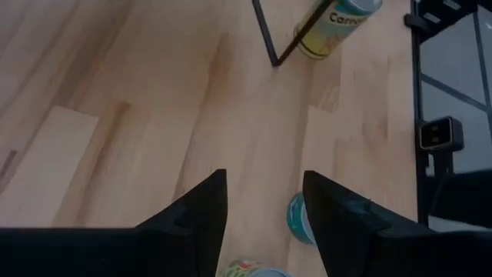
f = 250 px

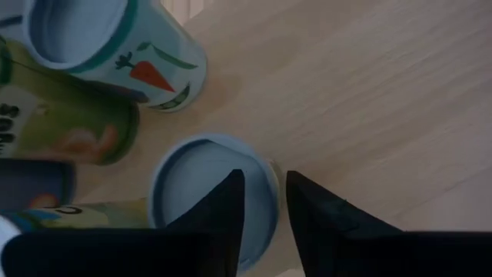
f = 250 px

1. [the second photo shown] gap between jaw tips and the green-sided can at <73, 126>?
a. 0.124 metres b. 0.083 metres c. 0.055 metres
a. 0.124 metres
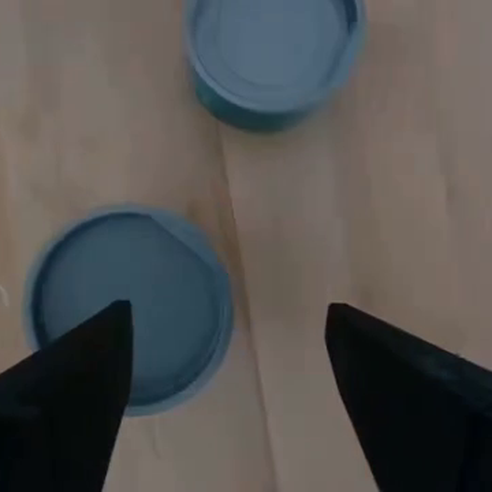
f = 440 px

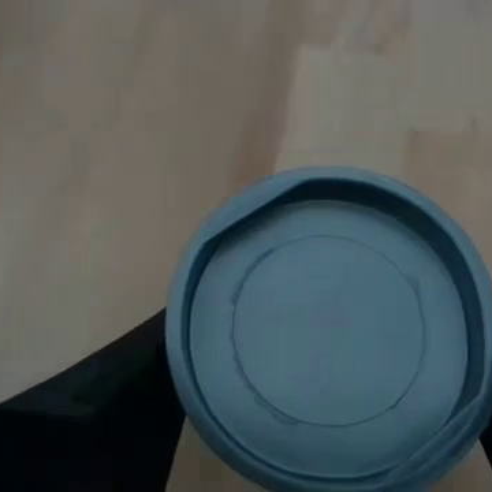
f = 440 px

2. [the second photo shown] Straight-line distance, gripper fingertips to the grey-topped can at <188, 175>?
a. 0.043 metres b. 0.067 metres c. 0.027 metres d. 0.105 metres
a. 0.043 metres
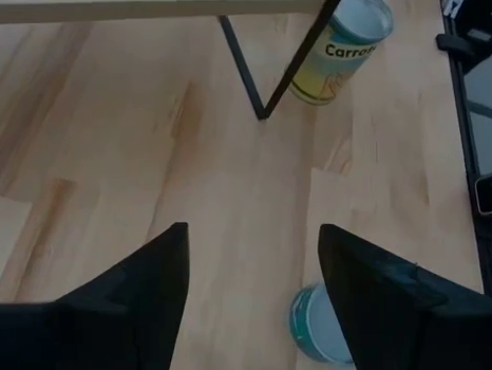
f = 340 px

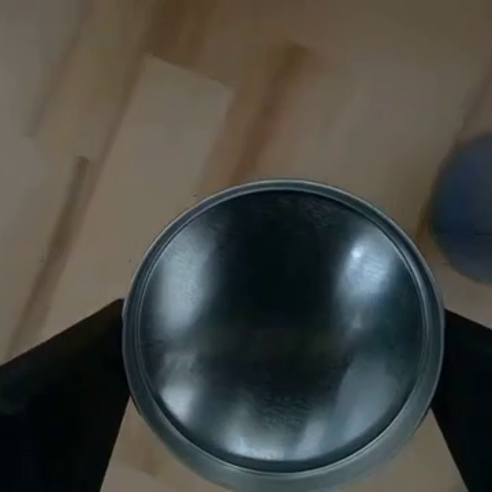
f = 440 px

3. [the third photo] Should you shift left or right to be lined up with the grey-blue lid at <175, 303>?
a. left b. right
a. left
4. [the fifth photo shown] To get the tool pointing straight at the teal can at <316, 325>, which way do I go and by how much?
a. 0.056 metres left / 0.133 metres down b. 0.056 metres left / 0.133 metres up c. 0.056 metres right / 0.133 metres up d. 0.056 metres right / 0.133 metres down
d. 0.056 metres right / 0.133 metres down
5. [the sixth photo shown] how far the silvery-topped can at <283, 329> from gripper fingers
0.017 metres
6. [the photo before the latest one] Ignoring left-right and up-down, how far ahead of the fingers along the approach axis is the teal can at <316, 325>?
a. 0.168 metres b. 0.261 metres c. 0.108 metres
c. 0.108 metres
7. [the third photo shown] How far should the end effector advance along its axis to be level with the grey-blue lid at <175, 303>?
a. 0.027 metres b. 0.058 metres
a. 0.027 metres
